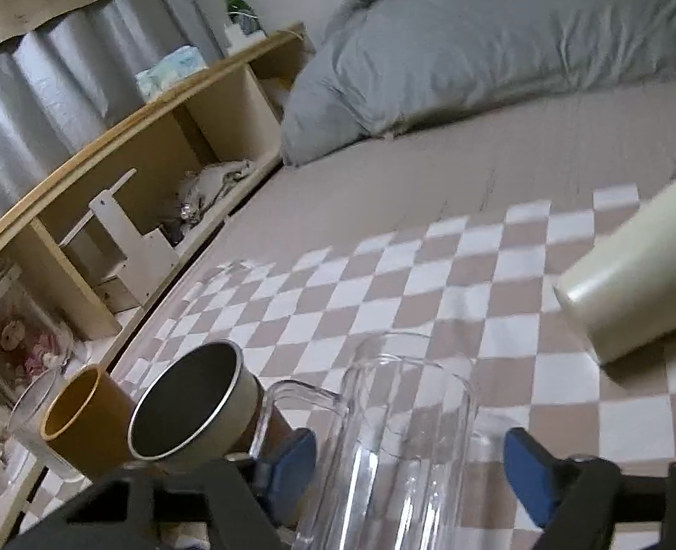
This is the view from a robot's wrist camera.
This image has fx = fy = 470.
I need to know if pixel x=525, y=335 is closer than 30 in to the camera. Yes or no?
Yes
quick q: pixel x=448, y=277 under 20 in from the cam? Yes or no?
Yes
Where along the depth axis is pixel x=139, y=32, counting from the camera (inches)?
47.4
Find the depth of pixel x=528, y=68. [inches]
31.8
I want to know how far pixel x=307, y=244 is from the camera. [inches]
29.3
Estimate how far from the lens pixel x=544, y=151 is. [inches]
25.8
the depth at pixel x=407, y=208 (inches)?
27.7
